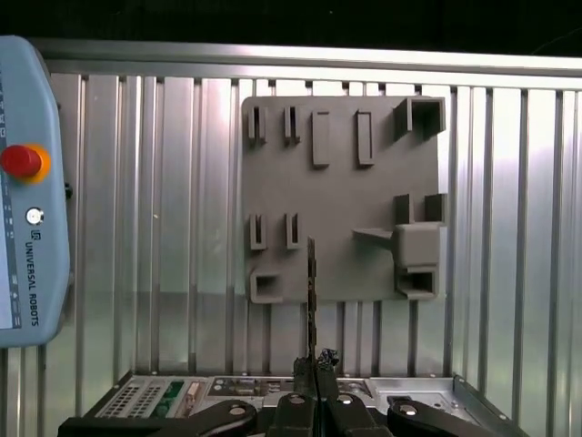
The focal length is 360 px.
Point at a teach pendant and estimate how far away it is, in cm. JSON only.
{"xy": [27, 201], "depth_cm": 33.4}
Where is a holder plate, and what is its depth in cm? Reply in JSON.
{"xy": [336, 201], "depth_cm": 37.8}
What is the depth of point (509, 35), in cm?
116.9
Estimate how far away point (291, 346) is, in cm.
38.6
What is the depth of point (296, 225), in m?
0.364
